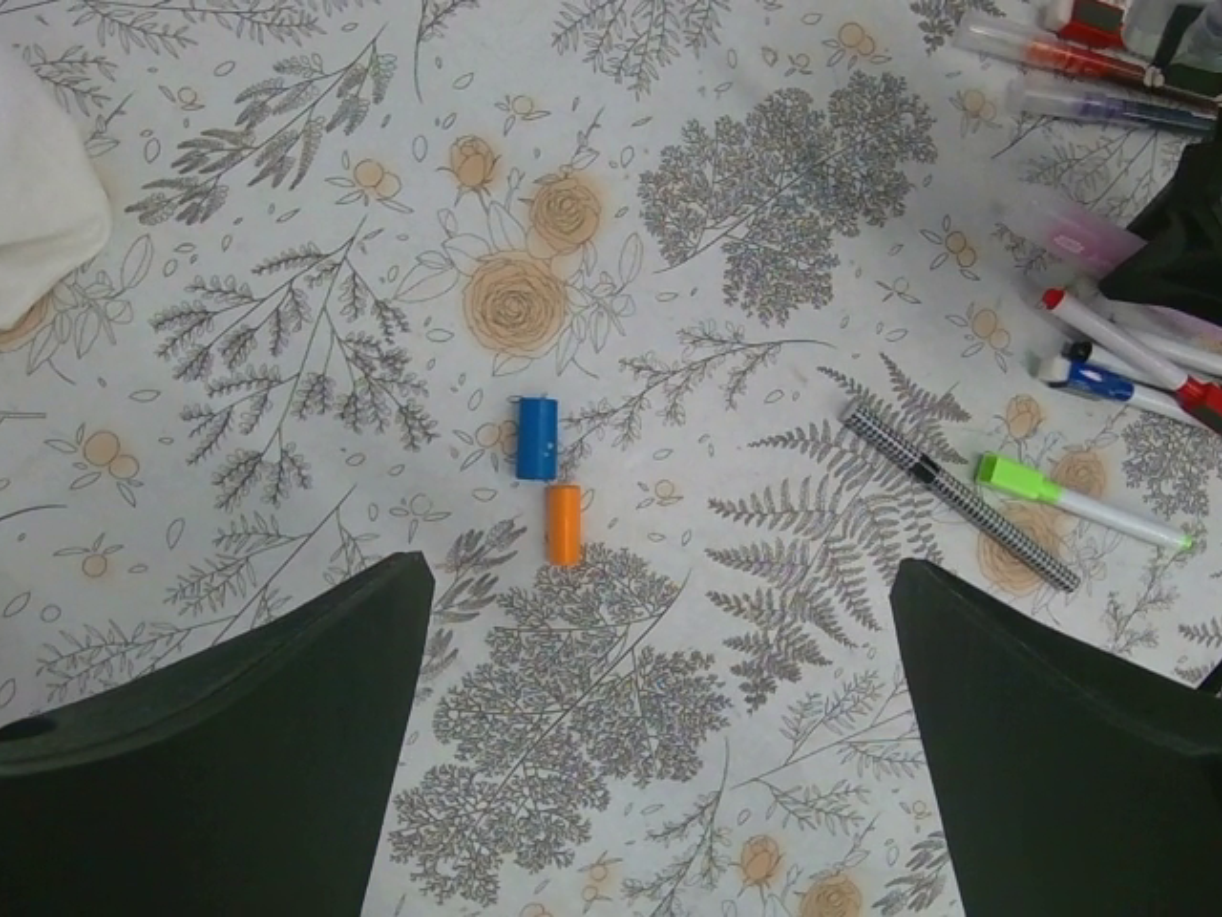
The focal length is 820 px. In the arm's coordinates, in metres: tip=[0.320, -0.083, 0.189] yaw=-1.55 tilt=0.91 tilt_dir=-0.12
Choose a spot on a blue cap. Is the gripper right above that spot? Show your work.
Blue cap: at (539, 409)
Spot straight below the gripper: (588, 526)
Error right in the picture ≈ -0.019 m
Error up in the picture ≈ 0.044 m
Picture right, in the arm's axes = (cos(yaw), sin(yaw)) = (cos(-1.55), sin(-1.55)) = (0.021, -1.000)
Picture up, in the arm's axes = (-sin(yaw), cos(yaw)) = (1.000, 0.021)
Move = error right × picture right + error up × picture up = -0.019 × (0.021, -1.000) + 0.044 × (1.000, 0.021) = (0.044, 0.020) m
Goal = tip + move = (0.320, -0.083) + (0.044, 0.020) = (0.364, -0.063) m
Length of the move = √(0.044² + 0.020²) = 0.048 m
Lined up (within 0.02 m)? 0.048 ≥ 0.02, so no
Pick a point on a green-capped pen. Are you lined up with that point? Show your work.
Green-capped pen: at (1007, 476)
Spot straight below the gripper: (588, 526)
Error right in the picture ≈ 0.174 m
Error up in the picture ≈ 0.020 m
Picture right, in the arm's axes = (cos(yaw), sin(yaw)) = (cos(-1.55), sin(-1.55)) = (0.021, -1.000)
Picture up, in the arm's axes = (-sin(yaw), cos(yaw)) = (1.000, 0.021)
Move = error right × picture right + error up × picture up = 0.174 × (0.021, -1.000) + 0.020 × (1.000, 0.021) = (0.024, -0.174) m
Goal = tip + move = (0.320, -0.083) + (0.024, -0.174) = (0.344, -0.257) m
Length of the move = √(0.024² + (-0.174)²) = 0.176 m
Lined up (within 0.02 m)? 0.176 ≥ 0.02, so no
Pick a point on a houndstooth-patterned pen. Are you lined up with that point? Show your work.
Houndstooth-patterned pen: at (865, 425)
Spot straight below the gripper: (588, 526)
Error right in the picture ≈ 0.113 m
Error up in the picture ≈ 0.041 m
Picture right, in the arm's axes = (cos(yaw), sin(yaw)) = (cos(-1.55), sin(-1.55)) = (0.021, -1.000)
Picture up, in the arm's axes = (-sin(yaw), cos(yaw)) = (1.000, 0.021)
Move = error right × picture right + error up × picture up = 0.113 × (0.021, -1.000) + 0.041 × (1.000, 0.021) = (0.043, -0.112) m
Goal = tip + move = (0.320, -0.083) + (0.043, -0.112) = (0.363, -0.195) m
Length of the move = √(0.043² + (-0.112)²) = 0.120 m
Lined up (within 0.02 m)? 0.120 ≥ 0.02, so no
